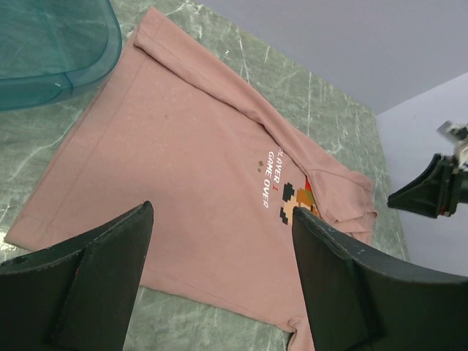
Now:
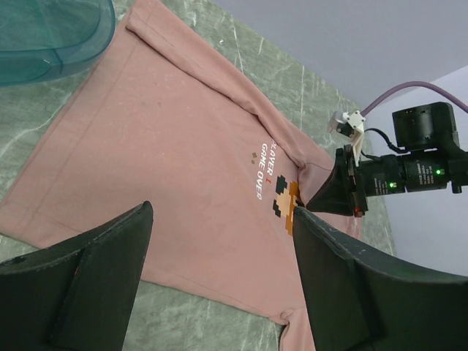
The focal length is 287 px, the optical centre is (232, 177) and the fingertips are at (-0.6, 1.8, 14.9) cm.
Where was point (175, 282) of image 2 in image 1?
[183, 291]
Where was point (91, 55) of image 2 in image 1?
[100, 76]
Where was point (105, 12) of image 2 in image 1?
[112, 31]
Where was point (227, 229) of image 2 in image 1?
[233, 238]
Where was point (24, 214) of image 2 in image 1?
[39, 227]
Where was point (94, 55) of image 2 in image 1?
[103, 75]
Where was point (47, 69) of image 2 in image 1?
[59, 91]
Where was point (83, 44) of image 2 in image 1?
[92, 66]
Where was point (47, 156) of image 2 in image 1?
[60, 171]
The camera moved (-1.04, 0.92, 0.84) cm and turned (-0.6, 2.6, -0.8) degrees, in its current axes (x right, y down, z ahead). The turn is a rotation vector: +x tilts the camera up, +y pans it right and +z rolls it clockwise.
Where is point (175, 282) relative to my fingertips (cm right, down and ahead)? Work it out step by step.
In image 1: (183, 291)
Lens distortion: small
Corrected for the turn = (183, 291) rotated by (0.6, -2.6, 0.8) degrees = (168, 288)
Parallax in x = 168 - 175 = -7 px, too small to triangulate
Depth ≈ 33.8 cm
Right of the camera ≈ -6.8 cm
Down from the camera ≈ 12.5 cm
From the fingertips = (right, down, depth) - fingertips = (-6.8, 12.5, 33.8) - (-0.6, 1.8, 14.9) = (-6.2, 10.7, 18.9) cm
If I closed now, would that point be between the fingertips? no
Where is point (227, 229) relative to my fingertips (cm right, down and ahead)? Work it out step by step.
In image 1: (233, 238)
Lens distortion: small
Corrected for the turn = (233, 238) rotated by (0.6, -2.6, 0.8) degrees = (219, 235)
Parallax in x = 219 - 227 = -8 px, too small to triangulate
Depth ≈ 41.1 cm
Right of the camera = (x - centre x) × depth / focal length = (227 - 232) × 41.1 / 287 = -0.7 cm
Down from the camera = (y - centre y) × depth / focal length = (229 - 177) × 41.1 / 287 = 7.4 cm
From the fingertips = (right, down, depth) - fingertips = (-0.7, 7.4, 41.1) - (-0.6, 1.8, 14.9) = (-0.1, 5.6, 26.2) cm
If I closed now, would that point be between the fingertips? no
